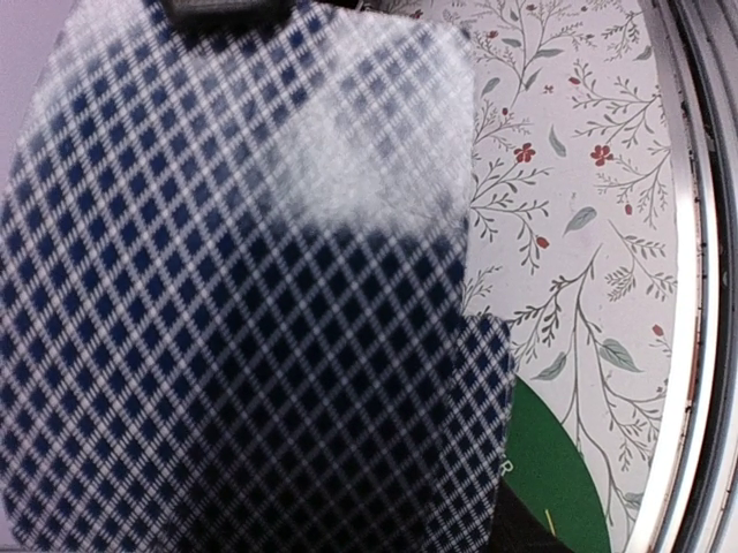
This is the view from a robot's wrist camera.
Along the viewing direction, how far away is the spot at pixel <195, 163>? Report lengths in mm. Reply in plain English.
=> In this image, the depth of the spot at pixel <195, 163> is roughly 43 millimeters.
what is distance of the spot at pixel <653, 211> to the camera
Report lengths in mm. Reply in plain English.
=> The distance between the lens and the spot at pixel <653, 211> is 224 millimeters.
depth from camera for the spot at pixel <554, 97>
Report lengths in mm. Reply in plain English.
=> The camera sees the spot at pixel <554, 97> at a depth of 286 millimeters.
Please report the distance between the lens and the spot at pixel <57, 107>. Report lengths in mm. Reply in plain English.
=> The camera depth at the spot at pixel <57, 107> is 36 millimeters.
